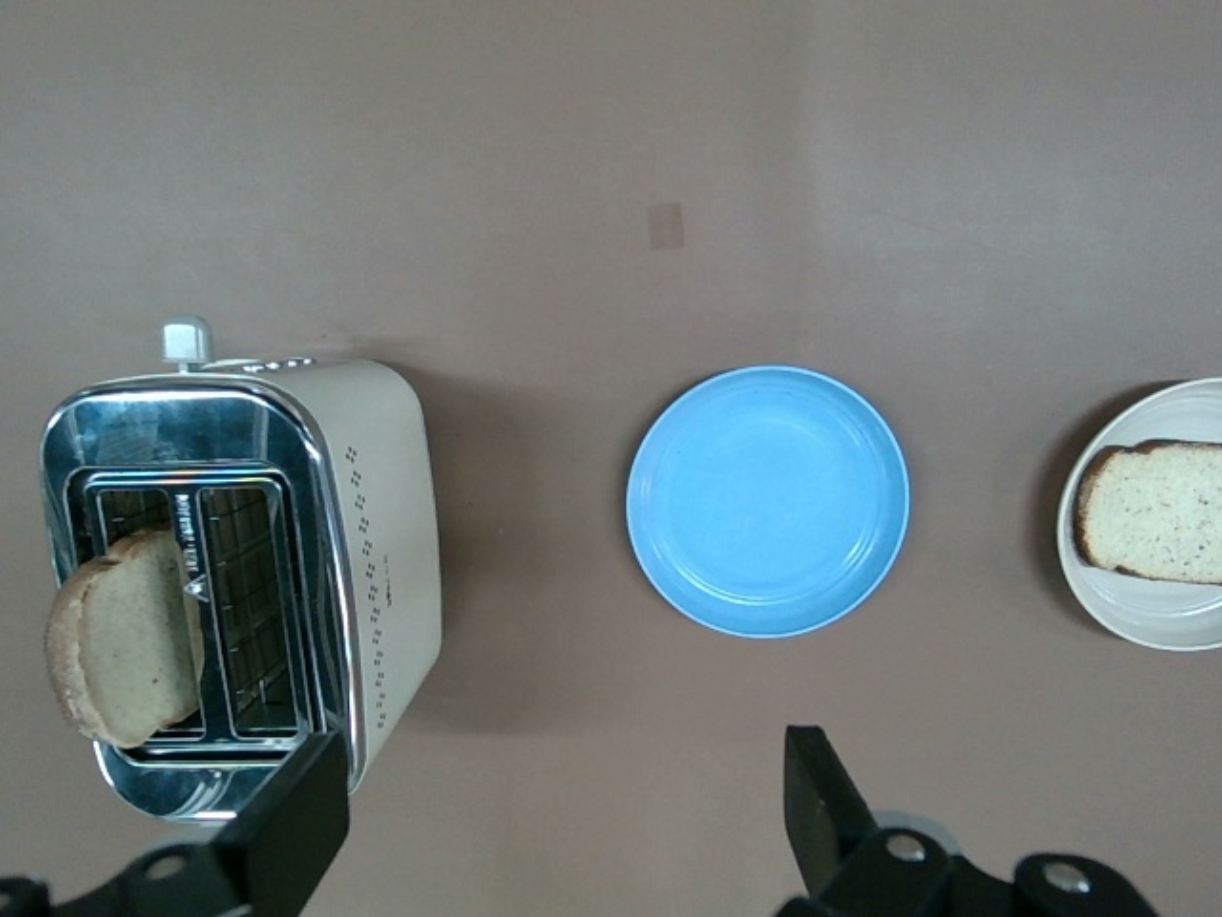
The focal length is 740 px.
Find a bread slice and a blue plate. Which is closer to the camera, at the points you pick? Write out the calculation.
Bread slice: pixel (125, 639), depth ≈ 36.8 cm
Blue plate: pixel (770, 478), depth ≈ 53.4 cm
Compare the depths: 36.8 < 53.4
Closer: bread slice
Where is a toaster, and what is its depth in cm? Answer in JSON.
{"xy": [287, 476], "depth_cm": 36.7}
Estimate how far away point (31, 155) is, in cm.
51.4
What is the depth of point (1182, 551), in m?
0.521
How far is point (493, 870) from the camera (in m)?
0.618
